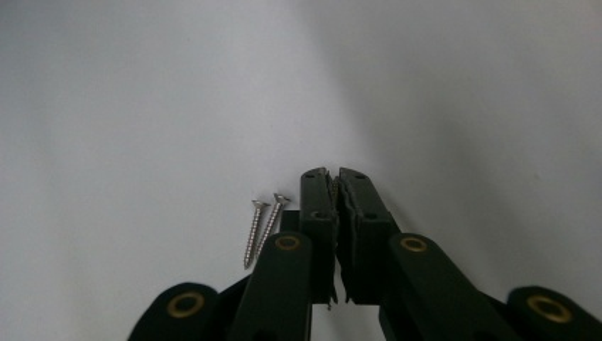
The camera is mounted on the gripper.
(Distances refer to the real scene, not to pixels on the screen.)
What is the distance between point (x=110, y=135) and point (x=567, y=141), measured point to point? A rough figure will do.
7 inches
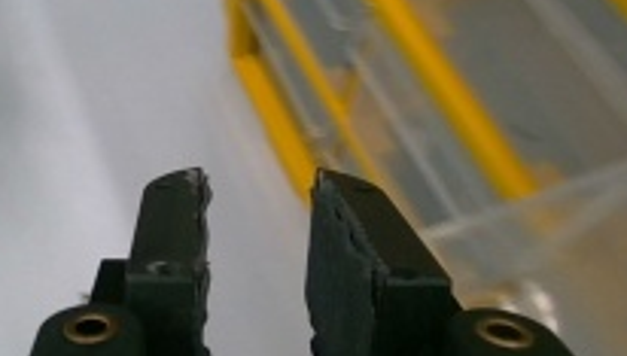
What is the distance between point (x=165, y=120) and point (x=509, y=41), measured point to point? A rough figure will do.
12 inches
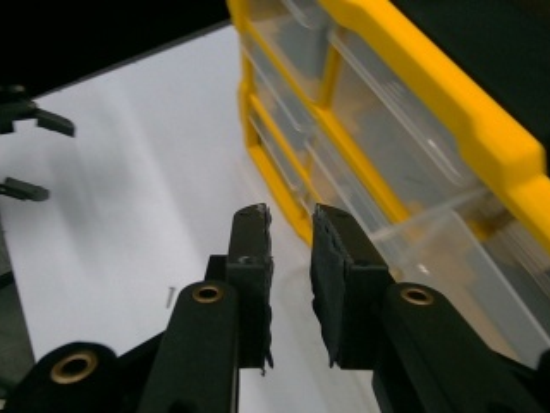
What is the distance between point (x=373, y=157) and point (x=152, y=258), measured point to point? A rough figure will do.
12 inches
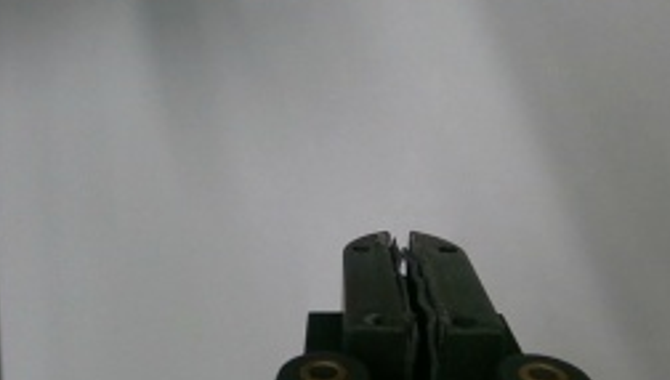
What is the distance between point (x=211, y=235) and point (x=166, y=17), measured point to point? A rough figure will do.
4 inches
